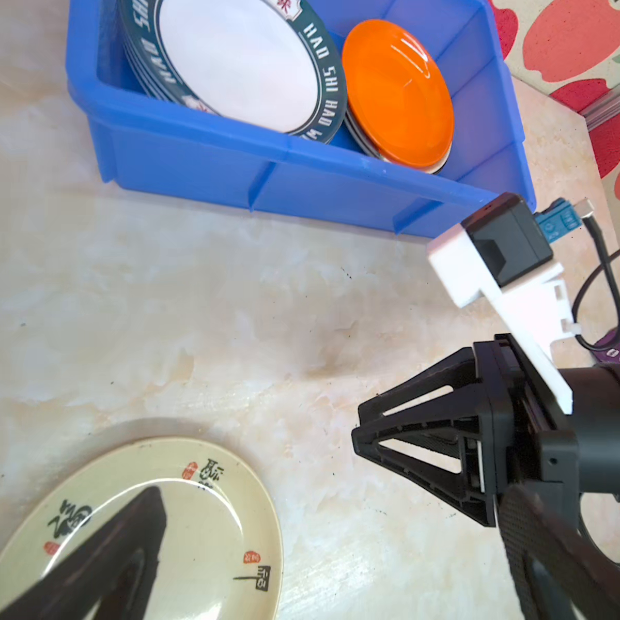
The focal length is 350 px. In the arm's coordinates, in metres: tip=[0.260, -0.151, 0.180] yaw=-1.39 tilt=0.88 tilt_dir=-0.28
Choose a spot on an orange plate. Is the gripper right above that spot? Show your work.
Orange plate: at (399, 92)
Spot straight below the gripper: (219, 455)
Gap right in the image ≈ 0.163 m
Gap up in the image ≈ 0.346 m
Image right, in the arm's axes = (cos(yaw), sin(yaw)) = (cos(-1.39), sin(-1.39)) = (0.180, -0.984)
Image up, in the arm's axes = (-sin(yaw), cos(yaw)) = (0.984, 0.180)
Move = gap right × image right + gap up × image up = 0.163 × (0.180, -0.984) + 0.346 × (0.984, 0.180) = (0.370, -0.098) m
Target = tip + move = (0.260, -0.151) + (0.370, -0.098) = (0.630, -0.249) m
Length of the move = √(0.370² + (-0.098)²) = 0.383 m
Lined up (within 0.02 m)? 0.383 ≥ 0.02, so no
